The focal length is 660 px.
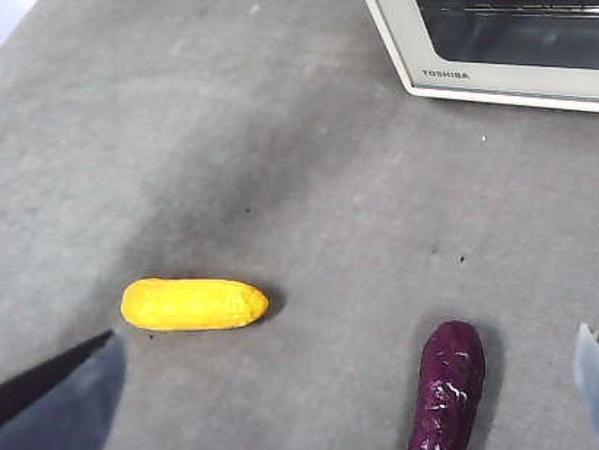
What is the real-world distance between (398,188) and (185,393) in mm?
242

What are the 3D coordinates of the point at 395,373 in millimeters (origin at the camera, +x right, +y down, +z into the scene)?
(70, 108, 472)

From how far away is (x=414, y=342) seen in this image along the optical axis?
47.7 cm

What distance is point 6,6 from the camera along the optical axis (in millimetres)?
1617

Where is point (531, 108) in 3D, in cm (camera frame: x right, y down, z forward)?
(19.4, -9.8, 53.5)

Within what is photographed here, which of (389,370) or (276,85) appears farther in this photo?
(276,85)

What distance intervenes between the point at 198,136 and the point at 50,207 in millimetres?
182

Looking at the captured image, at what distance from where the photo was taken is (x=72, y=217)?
2.337 ft

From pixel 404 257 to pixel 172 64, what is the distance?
406mm

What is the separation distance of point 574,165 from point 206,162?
354 millimetres

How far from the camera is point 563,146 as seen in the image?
504 mm

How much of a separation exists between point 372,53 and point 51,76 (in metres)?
0.444

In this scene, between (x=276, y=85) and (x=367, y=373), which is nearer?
(x=367, y=373)

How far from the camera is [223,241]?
607 millimetres

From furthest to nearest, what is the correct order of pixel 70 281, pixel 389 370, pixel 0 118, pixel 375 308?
pixel 0 118, pixel 70 281, pixel 375 308, pixel 389 370

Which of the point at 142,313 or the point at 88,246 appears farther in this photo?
the point at 88,246

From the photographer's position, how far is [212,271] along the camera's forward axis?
1.951 feet

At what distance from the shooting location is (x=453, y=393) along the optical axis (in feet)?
1.330

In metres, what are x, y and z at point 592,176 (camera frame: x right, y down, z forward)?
(0.221, -0.036, 0.479)

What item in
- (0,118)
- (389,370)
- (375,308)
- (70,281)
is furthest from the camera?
(0,118)

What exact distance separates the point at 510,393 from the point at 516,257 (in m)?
0.102

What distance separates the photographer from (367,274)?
52.3 centimetres

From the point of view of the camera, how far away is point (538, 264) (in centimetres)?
46.4
